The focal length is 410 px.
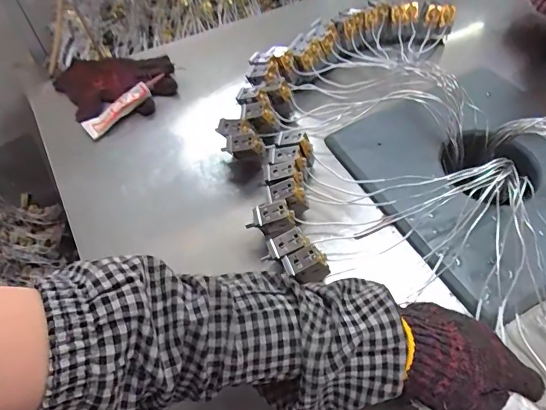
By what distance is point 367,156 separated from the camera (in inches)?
23.20

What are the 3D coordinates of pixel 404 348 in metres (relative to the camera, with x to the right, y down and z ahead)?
(0.094, 0.103, 0.293)

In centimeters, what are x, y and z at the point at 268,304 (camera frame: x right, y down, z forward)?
(-0.3, 7.2, 29.7)

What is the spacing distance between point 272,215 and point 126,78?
382 millimetres

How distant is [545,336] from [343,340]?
26.5 centimetres

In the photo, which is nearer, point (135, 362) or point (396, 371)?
point (135, 362)

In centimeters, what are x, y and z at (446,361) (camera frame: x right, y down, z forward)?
(13.2, 11.9, 31.1)

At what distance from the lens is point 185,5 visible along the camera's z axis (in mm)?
1154

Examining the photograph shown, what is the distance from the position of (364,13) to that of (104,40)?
0.731 meters

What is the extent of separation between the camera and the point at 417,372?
0.306 meters

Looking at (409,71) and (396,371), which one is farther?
(409,71)

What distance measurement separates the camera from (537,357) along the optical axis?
1.361 ft

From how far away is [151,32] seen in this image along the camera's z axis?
1.158 meters

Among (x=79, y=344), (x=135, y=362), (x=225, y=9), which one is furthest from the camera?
(x=225, y=9)

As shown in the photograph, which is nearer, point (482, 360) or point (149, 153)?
point (482, 360)

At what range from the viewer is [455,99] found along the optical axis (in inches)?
21.77

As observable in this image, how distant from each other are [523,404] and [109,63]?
68.7 centimetres

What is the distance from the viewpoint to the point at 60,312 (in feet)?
0.758

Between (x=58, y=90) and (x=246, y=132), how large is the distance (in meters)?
0.344

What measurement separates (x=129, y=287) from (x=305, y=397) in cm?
14.3

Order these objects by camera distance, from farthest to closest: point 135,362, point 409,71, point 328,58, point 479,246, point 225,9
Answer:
1. point 225,9
2. point 328,58
3. point 409,71
4. point 479,246
5. point 135,362

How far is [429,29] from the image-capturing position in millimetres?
712

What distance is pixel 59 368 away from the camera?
0.220 metres
